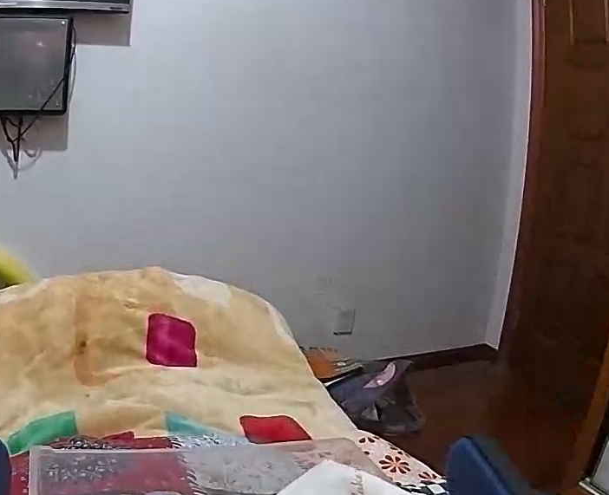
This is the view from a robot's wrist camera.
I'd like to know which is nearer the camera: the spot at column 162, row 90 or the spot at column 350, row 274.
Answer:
spot at column 162, row 90
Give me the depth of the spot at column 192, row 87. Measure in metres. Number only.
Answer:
1.60
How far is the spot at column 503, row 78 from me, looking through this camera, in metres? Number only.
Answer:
2.25
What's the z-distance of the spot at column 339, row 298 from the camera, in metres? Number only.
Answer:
2.03
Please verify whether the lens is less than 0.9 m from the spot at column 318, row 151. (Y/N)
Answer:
N.
